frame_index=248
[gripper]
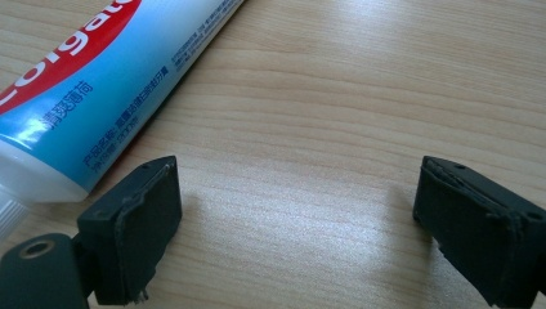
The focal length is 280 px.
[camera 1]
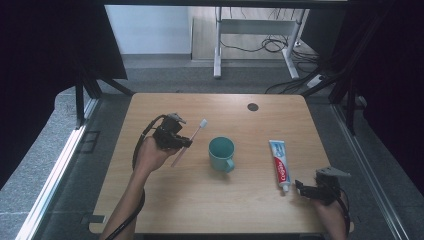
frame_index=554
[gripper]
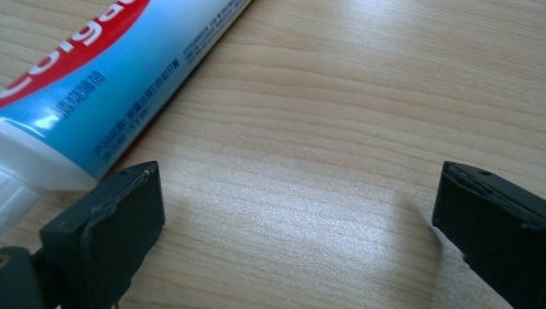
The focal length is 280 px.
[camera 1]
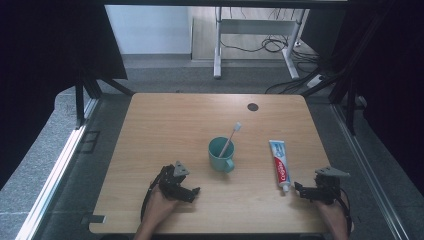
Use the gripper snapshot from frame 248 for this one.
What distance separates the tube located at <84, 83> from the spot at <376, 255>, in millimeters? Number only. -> 114
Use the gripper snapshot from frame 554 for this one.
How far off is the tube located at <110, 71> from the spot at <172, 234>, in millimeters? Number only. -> 60
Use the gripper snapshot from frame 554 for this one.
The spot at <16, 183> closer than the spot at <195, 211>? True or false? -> True.
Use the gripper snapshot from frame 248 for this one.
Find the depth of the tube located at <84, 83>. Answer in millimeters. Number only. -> 90
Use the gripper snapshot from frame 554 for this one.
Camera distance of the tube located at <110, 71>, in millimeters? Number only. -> 92
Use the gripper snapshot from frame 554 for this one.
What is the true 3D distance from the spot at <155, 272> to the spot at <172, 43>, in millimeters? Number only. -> 85
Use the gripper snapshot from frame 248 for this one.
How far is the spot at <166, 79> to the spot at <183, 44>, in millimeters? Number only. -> 17
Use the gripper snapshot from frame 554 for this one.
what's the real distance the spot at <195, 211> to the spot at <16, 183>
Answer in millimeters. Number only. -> 53
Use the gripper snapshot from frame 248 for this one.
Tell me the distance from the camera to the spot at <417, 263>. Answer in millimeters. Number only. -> 97
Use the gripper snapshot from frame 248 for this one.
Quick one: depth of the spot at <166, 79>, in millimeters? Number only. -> 114
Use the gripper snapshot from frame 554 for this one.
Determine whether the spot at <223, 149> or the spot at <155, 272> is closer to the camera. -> spot at <155, 272>
